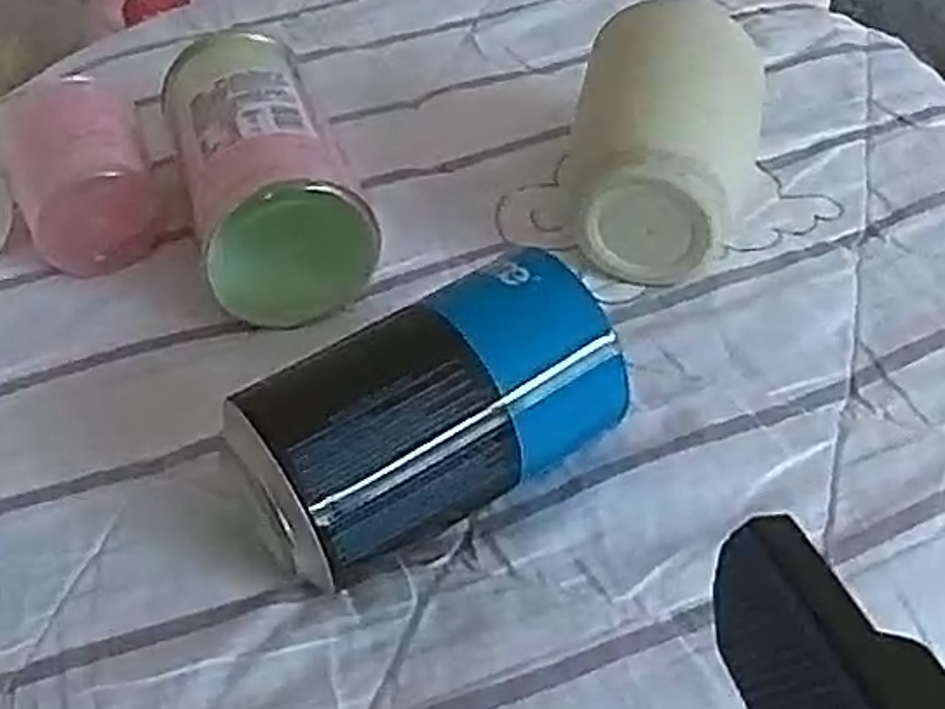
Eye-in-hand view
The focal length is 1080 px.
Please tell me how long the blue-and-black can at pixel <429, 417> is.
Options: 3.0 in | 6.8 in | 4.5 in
4.5 in
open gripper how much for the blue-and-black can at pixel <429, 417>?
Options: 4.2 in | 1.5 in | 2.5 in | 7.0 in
2.5 in
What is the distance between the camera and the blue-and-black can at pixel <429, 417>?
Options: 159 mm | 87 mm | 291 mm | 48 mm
291 mm
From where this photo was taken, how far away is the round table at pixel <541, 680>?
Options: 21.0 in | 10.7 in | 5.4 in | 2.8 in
10.7 in
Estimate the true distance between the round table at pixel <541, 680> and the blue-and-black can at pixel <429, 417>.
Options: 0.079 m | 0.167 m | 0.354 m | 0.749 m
0.079 m
